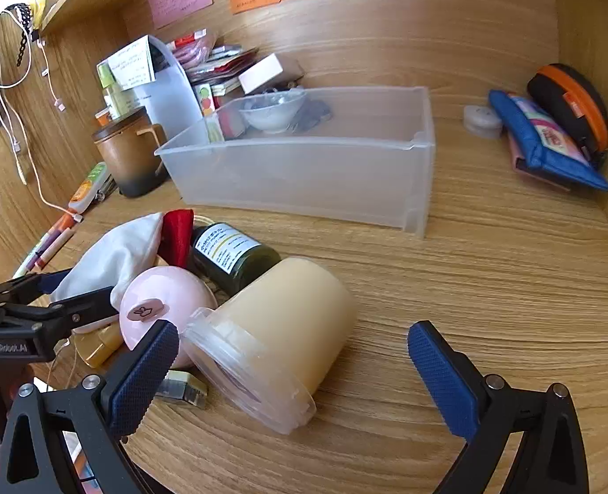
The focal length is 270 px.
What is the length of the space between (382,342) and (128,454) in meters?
0.174

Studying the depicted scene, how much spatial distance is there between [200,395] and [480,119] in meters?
0.433

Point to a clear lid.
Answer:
(243, 371)

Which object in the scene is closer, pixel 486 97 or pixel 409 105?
pixel 409 105

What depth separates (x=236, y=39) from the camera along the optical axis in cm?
35.8

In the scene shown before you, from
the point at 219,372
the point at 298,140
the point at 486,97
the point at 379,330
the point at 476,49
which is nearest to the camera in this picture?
the point at 219,372

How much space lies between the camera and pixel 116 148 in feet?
0.917

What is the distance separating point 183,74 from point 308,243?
1.012 feet

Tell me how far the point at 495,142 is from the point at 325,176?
0.285 metres

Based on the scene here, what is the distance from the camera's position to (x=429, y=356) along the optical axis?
87 mm

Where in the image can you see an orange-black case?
[571, 104]

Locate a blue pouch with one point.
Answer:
(549, 144)

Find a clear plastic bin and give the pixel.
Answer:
(319, 170)

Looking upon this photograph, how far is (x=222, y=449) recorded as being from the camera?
0.111m

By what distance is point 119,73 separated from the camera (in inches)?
11.61

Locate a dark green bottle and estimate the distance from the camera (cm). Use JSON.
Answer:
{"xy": [235, 254], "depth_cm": 16.0}

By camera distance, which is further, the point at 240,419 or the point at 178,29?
the point at 178,29

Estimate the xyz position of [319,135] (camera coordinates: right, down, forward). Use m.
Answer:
(0.021, -0.143, 0.332)

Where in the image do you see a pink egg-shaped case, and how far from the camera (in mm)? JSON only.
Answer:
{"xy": [164, 303], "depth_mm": 132}

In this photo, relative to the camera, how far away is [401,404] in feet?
0.384

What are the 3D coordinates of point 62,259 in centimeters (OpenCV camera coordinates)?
(-33.7, 1.7, 27.2)

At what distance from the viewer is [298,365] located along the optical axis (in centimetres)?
9.8

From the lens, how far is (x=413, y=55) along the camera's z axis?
1.007ft
